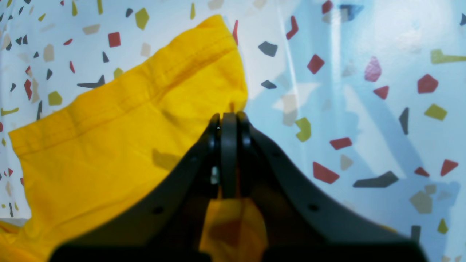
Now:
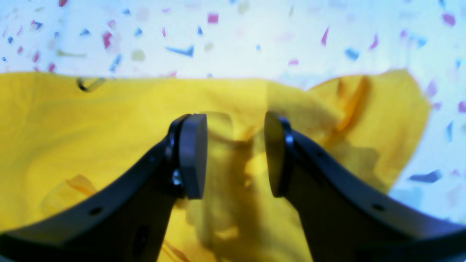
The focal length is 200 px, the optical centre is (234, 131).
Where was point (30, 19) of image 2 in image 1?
out of view
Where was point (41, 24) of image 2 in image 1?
out of view
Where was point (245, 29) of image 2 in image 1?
[150, 45]
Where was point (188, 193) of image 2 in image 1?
on the gripper
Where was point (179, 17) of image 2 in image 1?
[82, 46]
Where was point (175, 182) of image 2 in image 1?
on the gripper
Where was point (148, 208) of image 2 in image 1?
on the gripper
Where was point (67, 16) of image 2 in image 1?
out of view
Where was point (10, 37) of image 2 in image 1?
out of view
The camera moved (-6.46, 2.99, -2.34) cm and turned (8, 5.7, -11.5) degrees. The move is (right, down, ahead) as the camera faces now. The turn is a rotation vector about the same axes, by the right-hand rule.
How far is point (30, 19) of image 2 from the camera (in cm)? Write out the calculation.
In image 1: out of view, so can't triangulate
Depth by eye ~ 18.6 cm
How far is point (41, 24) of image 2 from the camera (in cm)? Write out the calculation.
In image 1: out of view, so can't triangulate
Depth by eye ~ 18.3 cm
